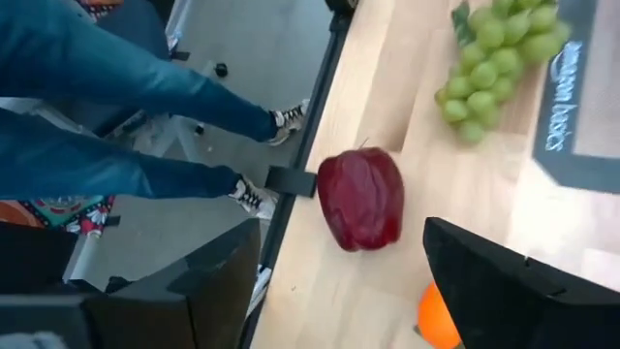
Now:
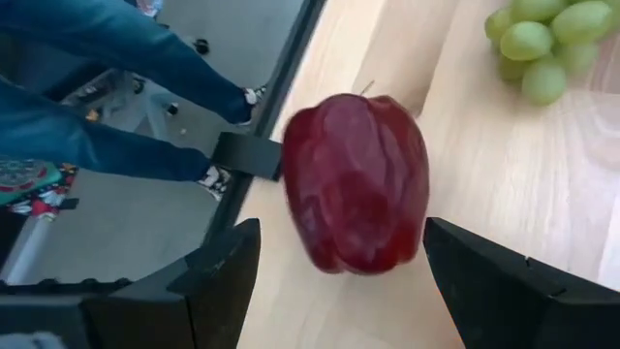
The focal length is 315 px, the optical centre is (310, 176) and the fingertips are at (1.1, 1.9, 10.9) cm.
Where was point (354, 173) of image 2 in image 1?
[359, 195]
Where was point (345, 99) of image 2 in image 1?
[351, 153]
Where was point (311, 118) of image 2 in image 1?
[334, 164]
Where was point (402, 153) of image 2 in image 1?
[385, 182]
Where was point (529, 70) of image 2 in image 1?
[461, 124]
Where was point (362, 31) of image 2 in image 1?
[361, 95]
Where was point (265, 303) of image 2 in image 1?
[312, 274]
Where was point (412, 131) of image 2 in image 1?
[391, 168]
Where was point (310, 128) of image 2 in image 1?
[334, 170]
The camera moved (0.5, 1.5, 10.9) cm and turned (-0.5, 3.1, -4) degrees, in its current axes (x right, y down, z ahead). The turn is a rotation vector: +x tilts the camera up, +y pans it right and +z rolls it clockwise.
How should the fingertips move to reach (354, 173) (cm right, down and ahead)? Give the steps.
In image 1: (359, 195)
Lens distortion: small
With the camera's turn undone = (359, 195) rotated by (0.5, -3.1, 4) degrees = (340, 195)
Shift in y = 195 - 173 = 22 px
Pixels from centre = 195 - 176 = 19 px
Depth = (focal length · move down - pixels from centre · move ahead) / shift = (315 · 1.5 - 19 · 10.9) / 22 = (472.5 - 207.1) / 22 = 265.4 / 22 = 12.1 cm
Right of the camera = (x - centre x) · depth / focal length = (354 - 310) · 12.1 / 315 = 1.7 cm
Down from the camera = (y - centre y) · depth / focal length = (173 - 176) · 12.1 / 315 = -0.1 cm
Offset = (right, down, depth) - fingertips = (1.7, -0.1, 12.1) - (1.1, 1.9, 10.9) = (0.6, -2.0, 1.2) cm
Between the fingers? no
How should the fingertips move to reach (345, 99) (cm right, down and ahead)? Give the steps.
In image 1: (351, 153)
Lens distortion: small
With the camera's turn undone = (351, 153) rotated by (0.5, -3.1, 4) degrees = (335, 153)
Shift in y = 153 - 99 = 54 px
Pixels from centre = 153 - 176 = -23 px
Depth = (focal length · move down - pixels from centre · move ahead) / shift = (315 · 1.5 - (-23) · 10.9) / 54 = (472.5 - (-250.7)) / 54 = 723.2 / 54 = 13.4 cm
Right of the camera = (x - centre x) · depth / focal length = (345 - 310) · 13.4 / 315 = 1.5 cm
Down from the camera = (y - centre y) · depth / focal length = (99 - 176) · 13.4 / 315 = -3.3 cm
Offset = (right, down, depth) - fingertips = (1.5, -3.3, 13.4) - (1.1, 1.9, 10.9) = (0.4, -5.2, 2.5) cm
Between the fingers? no
